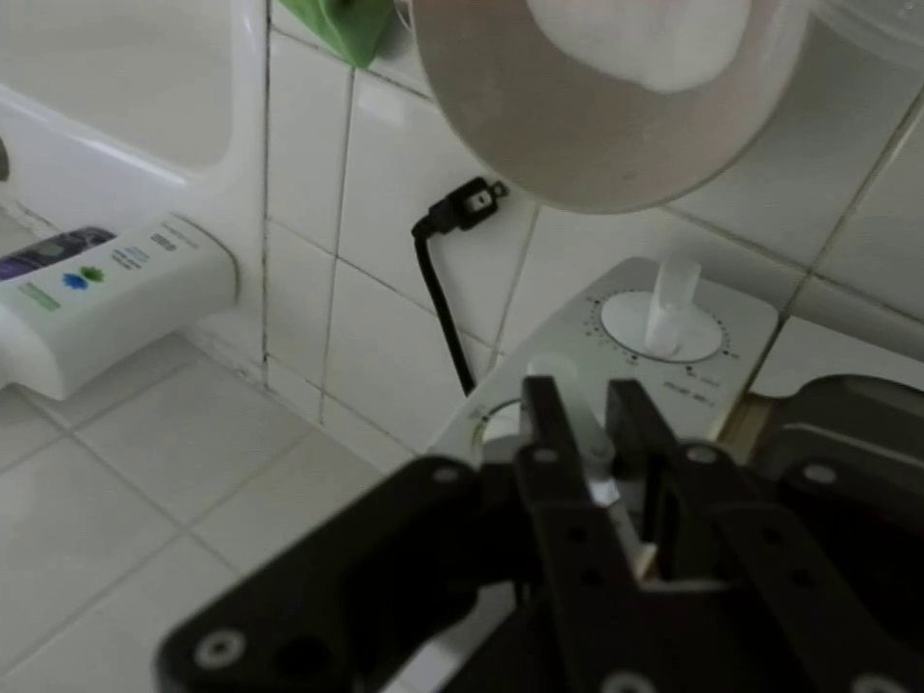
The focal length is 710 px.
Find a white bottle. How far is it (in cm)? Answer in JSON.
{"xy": [77, 314], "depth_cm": 39.2}
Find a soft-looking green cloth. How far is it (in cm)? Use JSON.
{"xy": [355, 30], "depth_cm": 30.1}
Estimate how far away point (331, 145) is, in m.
0.372
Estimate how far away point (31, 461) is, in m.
0.436
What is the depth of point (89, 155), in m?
0.507
